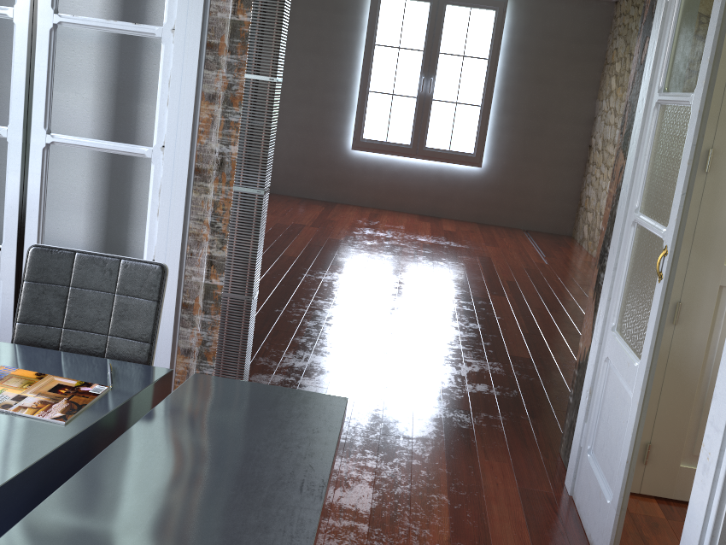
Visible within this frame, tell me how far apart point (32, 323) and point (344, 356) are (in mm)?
2242

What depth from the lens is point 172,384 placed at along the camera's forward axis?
2920mm

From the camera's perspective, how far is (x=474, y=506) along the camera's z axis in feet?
9.68

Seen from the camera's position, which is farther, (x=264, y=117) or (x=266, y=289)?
(x=266, y=289)

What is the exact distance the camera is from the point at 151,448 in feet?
5.63

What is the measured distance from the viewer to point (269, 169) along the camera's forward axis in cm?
270

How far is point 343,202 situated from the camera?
9339 mm

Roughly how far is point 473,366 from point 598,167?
4.76 metres

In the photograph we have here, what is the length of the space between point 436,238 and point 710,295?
5007 mm

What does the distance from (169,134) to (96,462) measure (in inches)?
54.4

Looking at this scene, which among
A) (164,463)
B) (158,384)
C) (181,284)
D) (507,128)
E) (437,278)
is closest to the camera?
(164,463)

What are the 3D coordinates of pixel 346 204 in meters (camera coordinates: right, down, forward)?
(-0.21, -0.84, 9.29)

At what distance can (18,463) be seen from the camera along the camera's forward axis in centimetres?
159

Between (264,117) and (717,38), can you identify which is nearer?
(717,38)

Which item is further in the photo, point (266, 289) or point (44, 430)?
point (266, 289)

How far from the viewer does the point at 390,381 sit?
403cm

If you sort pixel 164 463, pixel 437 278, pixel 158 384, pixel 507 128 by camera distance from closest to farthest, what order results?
pixel 164 463 < pixel 158 384 < pixel 437 278 < pixel 507 128

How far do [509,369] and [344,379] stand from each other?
1.05m

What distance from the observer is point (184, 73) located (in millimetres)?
2620

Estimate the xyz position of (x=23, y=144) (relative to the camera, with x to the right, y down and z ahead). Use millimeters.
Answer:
(-1250, -469, 2739)

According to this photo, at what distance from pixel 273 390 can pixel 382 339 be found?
2.57m

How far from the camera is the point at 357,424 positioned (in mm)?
3491

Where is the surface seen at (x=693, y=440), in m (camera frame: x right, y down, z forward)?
(1.33, 0.67, 3.13)
